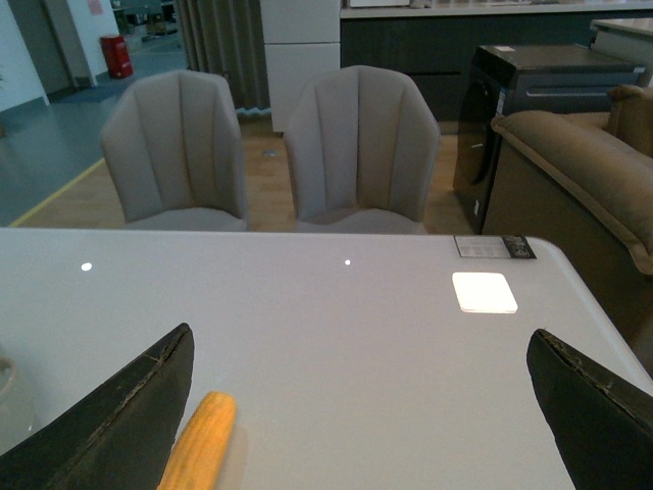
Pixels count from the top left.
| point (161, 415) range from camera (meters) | 0.08 |
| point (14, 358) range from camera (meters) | 0.55 |
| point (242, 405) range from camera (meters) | 0.48 |
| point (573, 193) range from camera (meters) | 1.15 |
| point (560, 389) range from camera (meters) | 0.09 |
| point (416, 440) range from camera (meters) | 0.45 |
